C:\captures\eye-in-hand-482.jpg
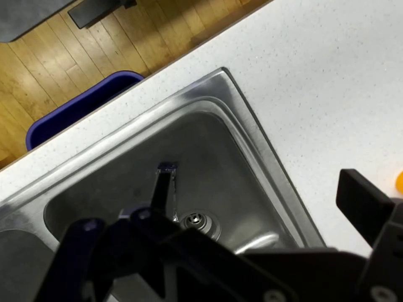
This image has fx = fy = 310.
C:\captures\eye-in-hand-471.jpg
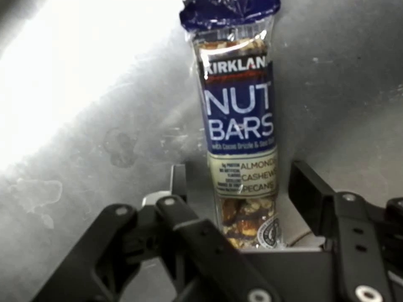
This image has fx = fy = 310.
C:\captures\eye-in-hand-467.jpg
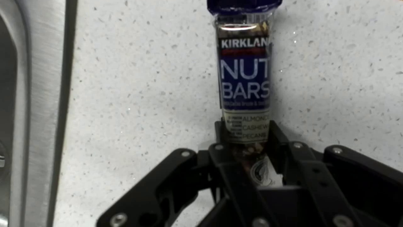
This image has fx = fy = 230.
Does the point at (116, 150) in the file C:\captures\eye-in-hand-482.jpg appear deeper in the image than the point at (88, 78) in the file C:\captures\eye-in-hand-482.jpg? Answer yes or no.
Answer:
No
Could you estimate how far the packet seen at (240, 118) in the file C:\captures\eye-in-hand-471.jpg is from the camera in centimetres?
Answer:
~14.1 centimetres
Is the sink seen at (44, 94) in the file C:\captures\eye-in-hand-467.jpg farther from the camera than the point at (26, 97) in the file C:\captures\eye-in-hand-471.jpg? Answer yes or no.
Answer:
Yes
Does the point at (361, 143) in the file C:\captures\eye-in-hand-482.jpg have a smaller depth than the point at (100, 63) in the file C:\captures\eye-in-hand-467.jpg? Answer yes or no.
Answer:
No
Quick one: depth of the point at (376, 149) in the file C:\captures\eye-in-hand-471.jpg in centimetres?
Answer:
~16.3 centimetres
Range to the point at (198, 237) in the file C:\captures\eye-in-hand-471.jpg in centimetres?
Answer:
~9.3 centimetres
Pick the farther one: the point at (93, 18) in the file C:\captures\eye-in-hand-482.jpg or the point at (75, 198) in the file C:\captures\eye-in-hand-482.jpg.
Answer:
The point at (93, 18) in the file C:\captures\eye-in-hand-482.jpg
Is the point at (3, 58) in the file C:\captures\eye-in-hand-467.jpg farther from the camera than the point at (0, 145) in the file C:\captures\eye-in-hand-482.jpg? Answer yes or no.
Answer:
No
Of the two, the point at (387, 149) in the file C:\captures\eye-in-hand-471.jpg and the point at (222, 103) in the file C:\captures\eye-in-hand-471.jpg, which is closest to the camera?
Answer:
The point at (222, 103) in the file C:\captures\eye-in-hand-471.jpg
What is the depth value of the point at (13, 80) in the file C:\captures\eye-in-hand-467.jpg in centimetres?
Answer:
~19.7 centimetres
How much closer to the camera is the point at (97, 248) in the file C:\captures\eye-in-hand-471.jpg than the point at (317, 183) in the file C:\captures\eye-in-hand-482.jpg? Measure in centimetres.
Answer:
48.2 centimetres
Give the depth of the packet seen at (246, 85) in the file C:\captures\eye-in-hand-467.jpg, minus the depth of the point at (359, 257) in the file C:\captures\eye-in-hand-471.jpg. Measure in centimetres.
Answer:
5.5 centimetres
